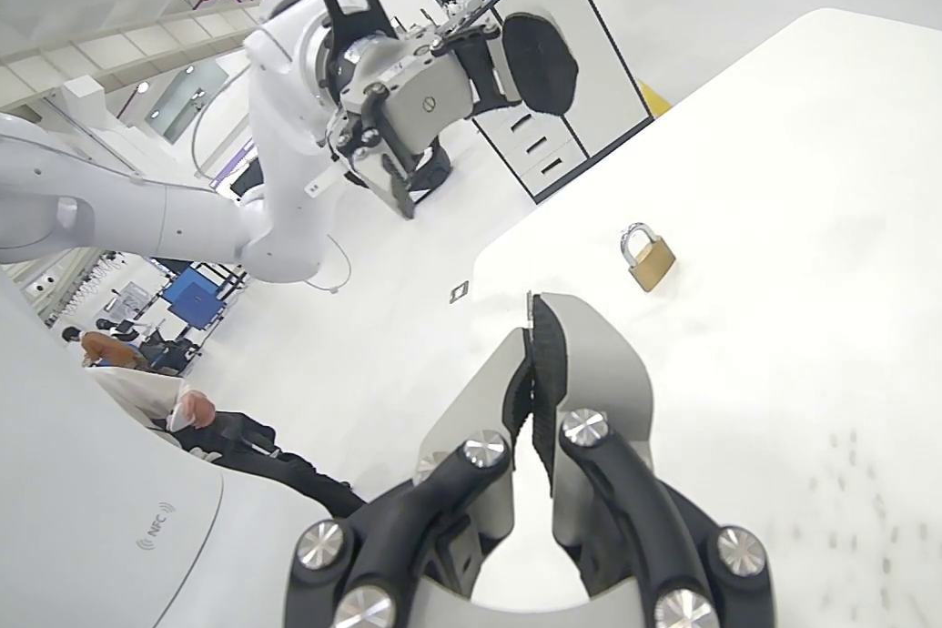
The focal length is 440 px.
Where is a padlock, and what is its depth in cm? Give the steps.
Pixel: (647, 259)
Endpoints: (629, 269), (661, 237)
Size in the image = sqrt((661 - 629)**2 + (269 - 237)**2) = 45 px
True size ~ 4.2 cm
Distance = focal length * true size / size in the image = 440 * 4.2 / 45 = 41.1 cm
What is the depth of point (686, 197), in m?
0.469
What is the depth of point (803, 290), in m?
0.309
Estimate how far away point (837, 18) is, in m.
0.497
